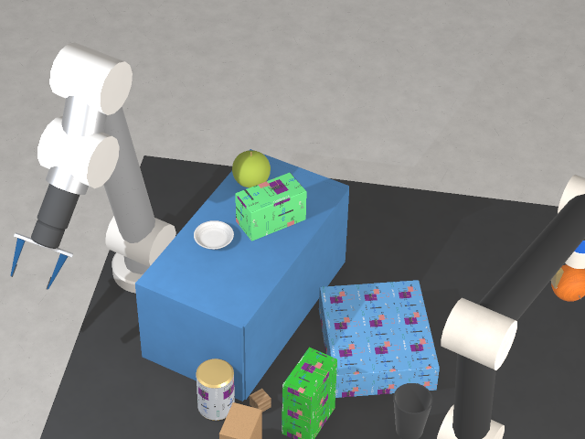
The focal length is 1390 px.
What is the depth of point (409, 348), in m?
2.828
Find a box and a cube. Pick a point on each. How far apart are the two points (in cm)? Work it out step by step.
Box: pixel (271, 206), depth: about 279.1 cm
Cube: pixel (260, 400), depth: about 278.0 cm
Offset in the image plane: about 38.7 cm
Depth offset = 279.1 - 278.0 = 1.1 cm
Straight-line distance = sqrt(offset in the image plane^2 + depth offset^2) = sqrt(38.7^2 + 1.1^2) = 38.7 cm
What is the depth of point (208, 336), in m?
2.730
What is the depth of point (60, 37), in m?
5.206
